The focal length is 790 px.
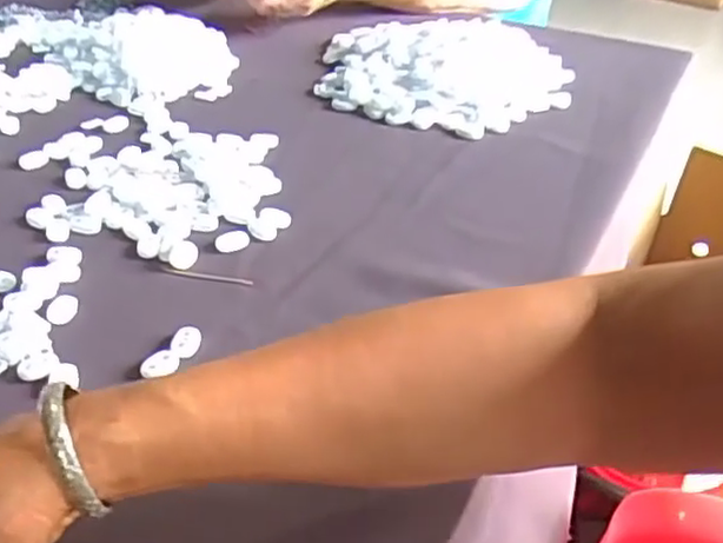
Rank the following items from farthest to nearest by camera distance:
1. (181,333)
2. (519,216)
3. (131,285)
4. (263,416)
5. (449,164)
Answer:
(449,164) > (519,216) > (131,285) > (181,333) > (263,416)

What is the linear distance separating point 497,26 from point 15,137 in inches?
18.93

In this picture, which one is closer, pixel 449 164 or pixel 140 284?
pixel 140 284

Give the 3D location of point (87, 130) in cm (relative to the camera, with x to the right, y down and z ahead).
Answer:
(-22.8, -11.5, 64.5)

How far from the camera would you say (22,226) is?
535mm

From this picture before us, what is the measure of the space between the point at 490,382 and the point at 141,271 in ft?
0.918

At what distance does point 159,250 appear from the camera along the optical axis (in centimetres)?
51.4

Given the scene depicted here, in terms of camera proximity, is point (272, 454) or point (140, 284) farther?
point (140, 284)

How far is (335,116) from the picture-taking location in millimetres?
688

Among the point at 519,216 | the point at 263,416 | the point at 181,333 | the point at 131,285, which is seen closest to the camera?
the point at 263,416

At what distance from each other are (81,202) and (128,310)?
0.125 m

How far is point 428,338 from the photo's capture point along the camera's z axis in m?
0.309

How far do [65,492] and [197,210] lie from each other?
1.010 ft

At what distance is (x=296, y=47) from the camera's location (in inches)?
31.99

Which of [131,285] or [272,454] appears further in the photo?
[131,285]

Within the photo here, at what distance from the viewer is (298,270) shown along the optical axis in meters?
0.513

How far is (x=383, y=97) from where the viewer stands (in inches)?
27.62

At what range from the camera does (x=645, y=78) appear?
0.771 m

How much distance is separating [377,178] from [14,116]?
31.7cm

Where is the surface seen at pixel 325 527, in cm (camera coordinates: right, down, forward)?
(-1.7, 11.7, 35.1)

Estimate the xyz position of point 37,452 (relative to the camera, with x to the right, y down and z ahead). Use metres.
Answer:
(-0.114, 0.064, 0.264)

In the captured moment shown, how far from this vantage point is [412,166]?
0.628m

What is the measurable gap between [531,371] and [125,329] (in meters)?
0.255
